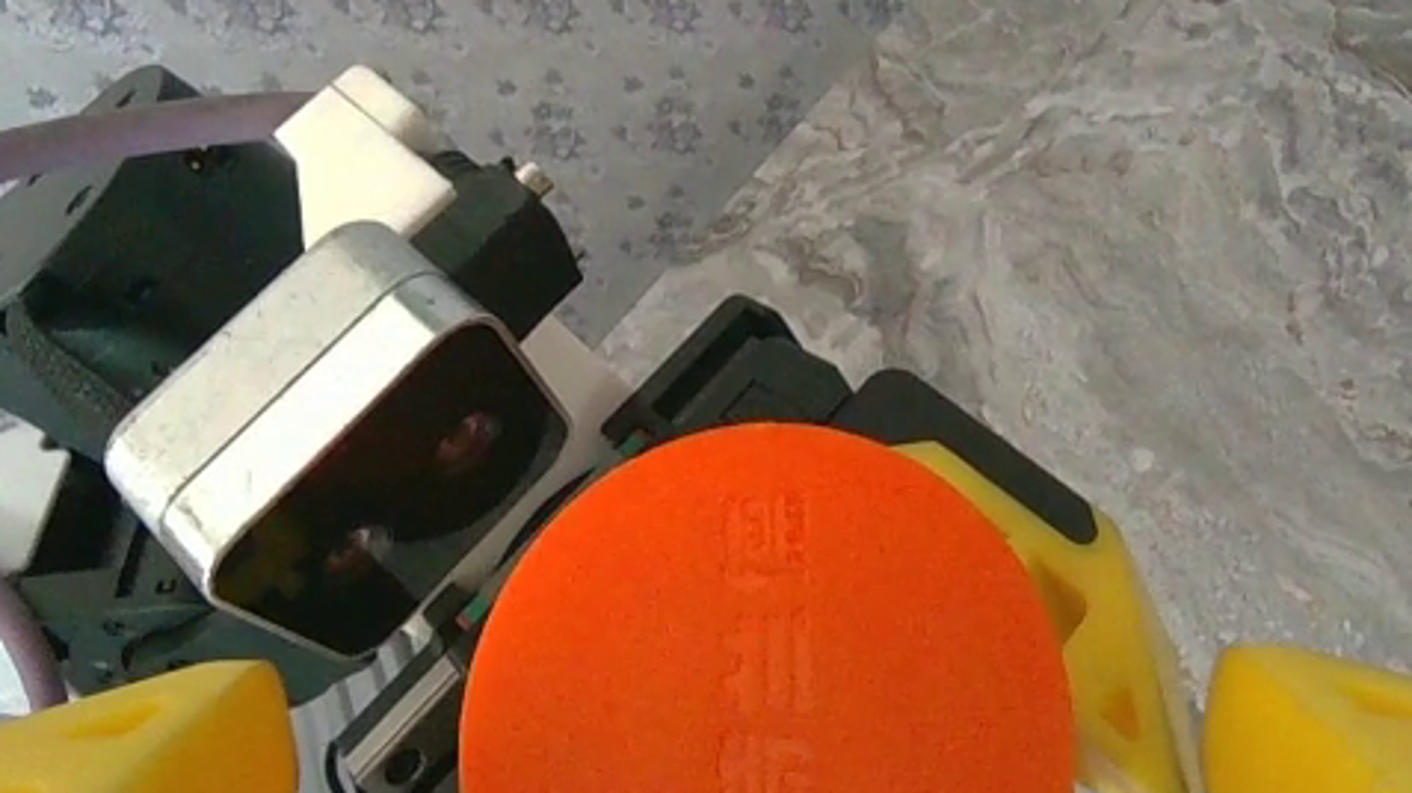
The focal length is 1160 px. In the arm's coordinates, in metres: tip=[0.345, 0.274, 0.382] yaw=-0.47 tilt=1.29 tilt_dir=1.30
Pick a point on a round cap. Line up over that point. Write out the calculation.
Round cap: at (768, 714)
Going straight down, the gripper lands at: (748, 708)
Offset right in the picture ≈ 0.004 m
Offset up in the picture ≈ -0.004 m
Picture right, in the arm's axes = (cos(yaw), sin(yaw)) = (cos(-0.47), sin(-0.47)) = (0.892, -0.453)
Picture up, in the arm's axes = (-sin(yaw), cos(yaw)) = (0.453, 0.892)
Move = offset right * picture right + offset up * picture up = 0.004 * (0.892, -0.453) + (-0.004) * (0.453, 0.892) = (0.002, -0.005) m
Goal = tip + move = (0.345, 0.274) + (0.002, -0.005) = (0.347, 0.269) m
Distance to move = sqrt(0.002^2 + (-0.005)^2) = 0.005 m
Lined up to begin with (within 0.02 m)? 0.005 < 0.02, so yes
